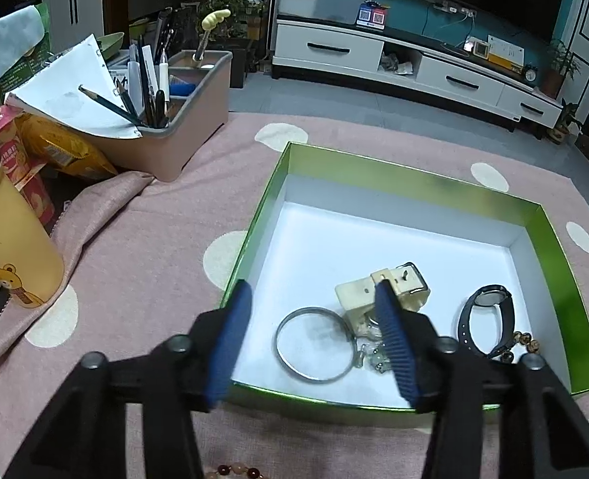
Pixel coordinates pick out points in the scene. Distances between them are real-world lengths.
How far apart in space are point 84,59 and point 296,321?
38.3 cm

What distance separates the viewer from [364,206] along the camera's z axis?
293mm

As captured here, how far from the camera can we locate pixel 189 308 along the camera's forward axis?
22.7 cm

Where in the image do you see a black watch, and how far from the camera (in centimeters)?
(485, 321), 23.5 centimeters

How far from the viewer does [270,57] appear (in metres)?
1.539

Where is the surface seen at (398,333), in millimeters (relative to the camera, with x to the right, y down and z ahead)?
(32, 30, 89)

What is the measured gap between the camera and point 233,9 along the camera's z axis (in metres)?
1.326

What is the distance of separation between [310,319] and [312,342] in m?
0.020

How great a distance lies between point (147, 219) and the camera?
0.279 metres

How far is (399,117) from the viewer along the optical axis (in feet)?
4.815

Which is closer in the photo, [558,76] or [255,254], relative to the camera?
[255,254]

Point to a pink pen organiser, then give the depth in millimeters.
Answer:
(172, 132), 280 millimeters

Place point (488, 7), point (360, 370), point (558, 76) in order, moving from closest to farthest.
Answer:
1. point (360, 370)
2. point (488, 7)
3. point (558, 76)

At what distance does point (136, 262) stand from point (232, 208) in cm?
10.9

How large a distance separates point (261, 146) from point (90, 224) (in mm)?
226

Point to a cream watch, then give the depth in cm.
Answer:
[359, 295], 18.6 cm

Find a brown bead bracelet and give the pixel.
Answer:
[522, 343]

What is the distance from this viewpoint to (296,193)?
0.981ft

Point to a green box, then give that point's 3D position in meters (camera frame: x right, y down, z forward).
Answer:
[559,251], at (0.245, 0.019, 0.205)

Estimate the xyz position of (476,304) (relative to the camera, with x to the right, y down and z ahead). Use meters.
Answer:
(0.166, 0.064, 0.242)

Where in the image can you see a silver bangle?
[315,344]

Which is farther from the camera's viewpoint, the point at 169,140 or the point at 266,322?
the point at 169,140

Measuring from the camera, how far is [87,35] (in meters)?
1.621
